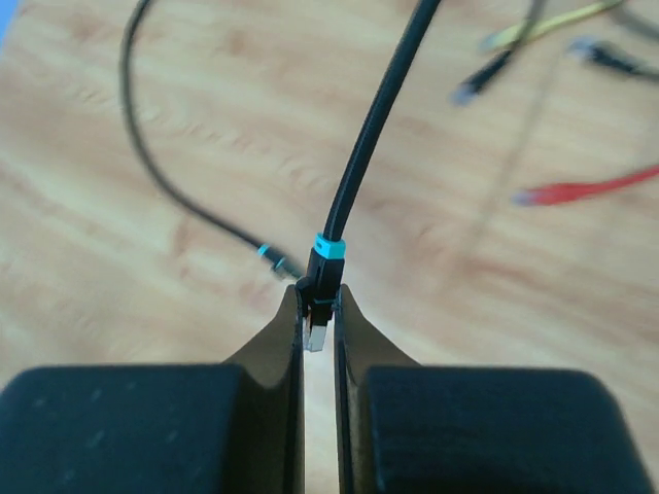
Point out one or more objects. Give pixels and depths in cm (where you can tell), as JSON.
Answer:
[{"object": "red-ended lead", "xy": [582, 188], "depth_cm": 26.4}, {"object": "black cable", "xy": [377, 112]}, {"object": "plug", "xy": [323, 270], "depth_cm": 12.9}]

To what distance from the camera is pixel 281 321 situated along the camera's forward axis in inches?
4.26

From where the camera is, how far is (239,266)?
32.8 centimetres

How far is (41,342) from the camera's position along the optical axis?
379 millimetres

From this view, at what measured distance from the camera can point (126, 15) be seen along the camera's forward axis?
1.307 ft

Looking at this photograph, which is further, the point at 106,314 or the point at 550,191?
the point at 106,314

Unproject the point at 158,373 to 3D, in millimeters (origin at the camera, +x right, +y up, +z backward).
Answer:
(-15, -11, -35)

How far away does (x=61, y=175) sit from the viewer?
397mm

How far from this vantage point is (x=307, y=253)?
1.028 ft

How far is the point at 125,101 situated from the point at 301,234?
23.0 cm

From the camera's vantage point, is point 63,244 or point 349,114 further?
point 63,244

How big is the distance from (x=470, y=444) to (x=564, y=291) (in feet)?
0.895

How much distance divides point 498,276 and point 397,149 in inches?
4.62

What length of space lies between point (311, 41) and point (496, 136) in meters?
0.171

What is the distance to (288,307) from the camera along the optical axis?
122 millimetres

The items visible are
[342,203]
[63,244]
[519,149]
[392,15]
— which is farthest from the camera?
[63,244]

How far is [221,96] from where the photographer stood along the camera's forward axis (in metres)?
0.353

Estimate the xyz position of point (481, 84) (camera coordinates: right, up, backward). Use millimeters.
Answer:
(115, 117, -290)
